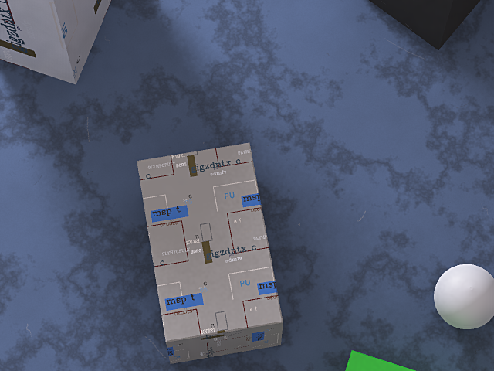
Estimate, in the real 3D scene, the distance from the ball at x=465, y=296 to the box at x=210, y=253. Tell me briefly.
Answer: Between the ball at x=465, y=296 and the box at x=210, y=253, the distance is 167 mm.
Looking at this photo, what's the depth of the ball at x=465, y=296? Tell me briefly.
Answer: The depth of the ball at x=465, y=296 is 999 mm.
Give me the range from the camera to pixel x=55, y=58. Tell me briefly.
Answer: Pixel x=55, y=58 sits 1055 mm from the camera.
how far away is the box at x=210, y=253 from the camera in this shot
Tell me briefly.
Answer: The box at x=210, y=253 appears at a camera distance of 984 mm.
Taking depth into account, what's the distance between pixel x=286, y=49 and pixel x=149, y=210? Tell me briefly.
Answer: Between pixel x=286, y=49 and pixel x=149, y=210, the distance is 179 mm.
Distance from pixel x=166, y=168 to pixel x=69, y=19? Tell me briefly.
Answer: Measured in 3D, the distance from pixel x=69, y=19 to pixel x=166, y=168 is 117 mm.
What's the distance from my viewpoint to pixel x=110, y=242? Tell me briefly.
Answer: From the lens, pixel x=110, y=242 is about 1053 mm away.
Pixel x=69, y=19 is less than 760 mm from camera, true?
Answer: no
